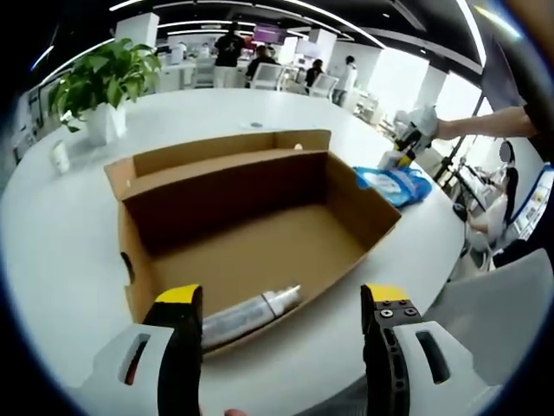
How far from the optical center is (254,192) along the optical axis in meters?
0.24

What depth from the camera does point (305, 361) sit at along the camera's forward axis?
0.14m

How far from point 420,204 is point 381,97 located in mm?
4886

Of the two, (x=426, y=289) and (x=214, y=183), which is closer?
(x=214, y=183)

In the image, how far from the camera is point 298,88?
2.95 metres

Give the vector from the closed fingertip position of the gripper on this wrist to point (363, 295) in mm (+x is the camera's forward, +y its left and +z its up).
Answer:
(-25, -54, -6)

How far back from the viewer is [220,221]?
23.6cm

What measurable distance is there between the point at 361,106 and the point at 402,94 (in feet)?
4.11

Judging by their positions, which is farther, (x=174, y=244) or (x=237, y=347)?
(x=174, y=244)

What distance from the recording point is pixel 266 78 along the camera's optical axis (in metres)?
2.16

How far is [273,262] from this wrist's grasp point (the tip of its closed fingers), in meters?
0.10

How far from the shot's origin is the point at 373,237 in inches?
9.67

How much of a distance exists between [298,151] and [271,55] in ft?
9.40

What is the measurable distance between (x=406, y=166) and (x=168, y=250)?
560 millimetres

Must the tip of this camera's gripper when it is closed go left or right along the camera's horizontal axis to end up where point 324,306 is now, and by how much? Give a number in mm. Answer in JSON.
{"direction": "right", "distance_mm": 53}

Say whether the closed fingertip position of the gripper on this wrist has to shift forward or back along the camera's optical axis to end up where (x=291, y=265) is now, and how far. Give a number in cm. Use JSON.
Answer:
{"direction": "forward", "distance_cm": 9.8}

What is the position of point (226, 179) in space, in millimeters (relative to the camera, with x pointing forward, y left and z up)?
(200, 65, 31)

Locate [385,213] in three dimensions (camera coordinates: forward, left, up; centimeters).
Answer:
(22.2, -13.9, -0.9)

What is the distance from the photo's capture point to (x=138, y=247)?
137mm

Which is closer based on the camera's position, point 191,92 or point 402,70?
point 191,92

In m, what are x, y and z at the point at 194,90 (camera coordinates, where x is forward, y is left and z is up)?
(0.749, 0.474, 0.620)

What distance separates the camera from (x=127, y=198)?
130 mm

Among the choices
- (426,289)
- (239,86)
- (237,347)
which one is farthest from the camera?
(239,86)

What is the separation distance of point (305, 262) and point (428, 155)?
242.4 cm

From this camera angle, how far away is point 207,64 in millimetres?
2066

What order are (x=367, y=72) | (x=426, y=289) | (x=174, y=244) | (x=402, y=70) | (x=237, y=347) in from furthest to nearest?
(x=367, y=72), (x=402, y=70), (x=426, y=289), (x=174, y=244), (x=237, y=347)
